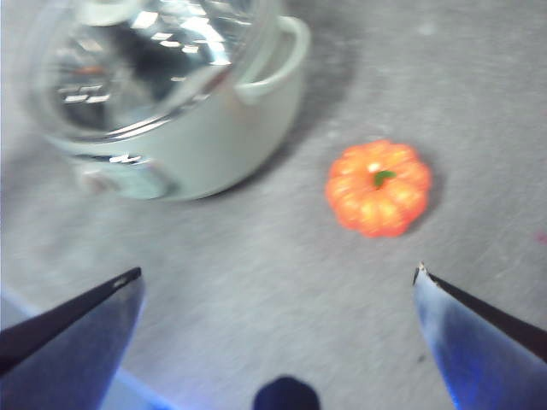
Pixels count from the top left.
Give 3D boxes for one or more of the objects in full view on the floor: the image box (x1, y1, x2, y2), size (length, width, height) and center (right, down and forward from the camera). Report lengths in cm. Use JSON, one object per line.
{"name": "orange pumpkin", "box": [326, 139, 432, 237], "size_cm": [7.9, 7.4, 5.2], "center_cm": [8.9, -1.0, 32.7]}

